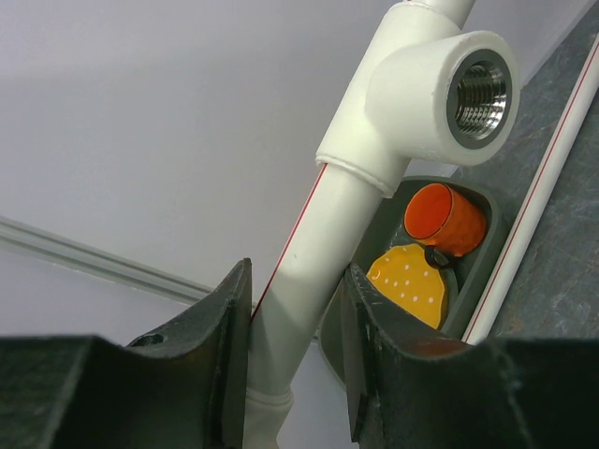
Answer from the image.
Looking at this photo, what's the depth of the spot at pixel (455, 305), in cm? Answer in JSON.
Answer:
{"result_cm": 46.0}
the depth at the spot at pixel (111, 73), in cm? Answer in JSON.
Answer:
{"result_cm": 48.1}
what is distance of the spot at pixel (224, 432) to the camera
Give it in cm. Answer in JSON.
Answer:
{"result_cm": 8.1}
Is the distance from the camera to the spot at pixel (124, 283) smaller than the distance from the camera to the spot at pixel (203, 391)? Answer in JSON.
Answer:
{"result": false}
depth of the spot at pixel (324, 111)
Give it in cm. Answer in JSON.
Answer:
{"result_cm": 56.7}
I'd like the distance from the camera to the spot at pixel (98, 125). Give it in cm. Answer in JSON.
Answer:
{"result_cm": 50.9}
